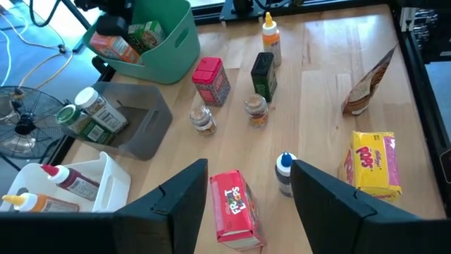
### To keep the red-capped bottle located at <68, 178> from colliding with the brown packet located at <354, 105>, which sideways direction in the image should it not be moved, right or left?
right

### Listing the red-capped bottle located at <68, 178> and the blue-capped bottle located at <284, 161> by position from left to right, someone accidentally reversed the order. Which ended up first, the red-capped bottle located at <68, 178> or the blue-capped bottle located at <284, 161>?
the blue-capped bottle

### If someone behind the camera can't find the brown packet located at <354, 105>, should I say check to the left or right of the blue-capped bottle located at <284, 161>?
right

